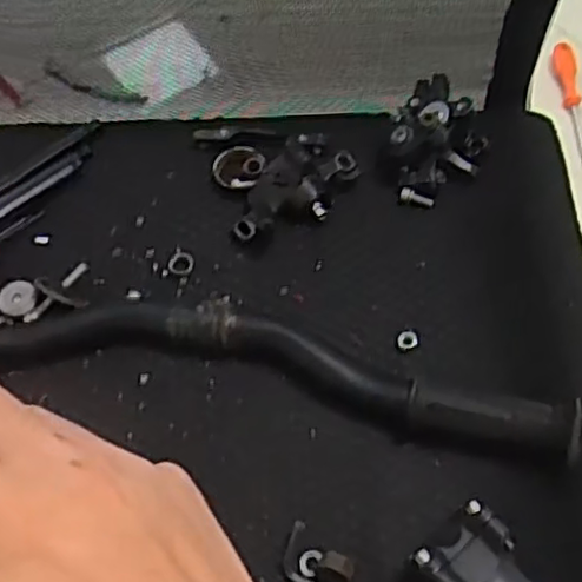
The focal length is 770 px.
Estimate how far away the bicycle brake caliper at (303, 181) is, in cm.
45.9
